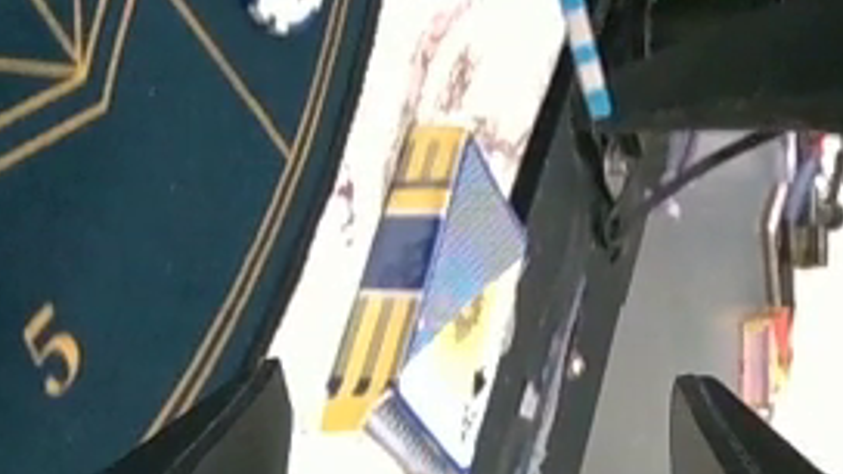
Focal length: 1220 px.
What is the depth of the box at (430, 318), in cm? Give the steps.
Actual span ≈ 9.6 cm
Edges: (391, 450), (480, 153)
Span in the image = sqrt((480 - 391)^2 + (450 - 153)^2) = 310 px
Distance from the camera = focal length * actual span / span in the image = 1220 * 9.6 / 310 = 37.8 cm
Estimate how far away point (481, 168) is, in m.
0.385
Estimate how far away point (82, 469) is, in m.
0.237
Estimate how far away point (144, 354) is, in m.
0.253
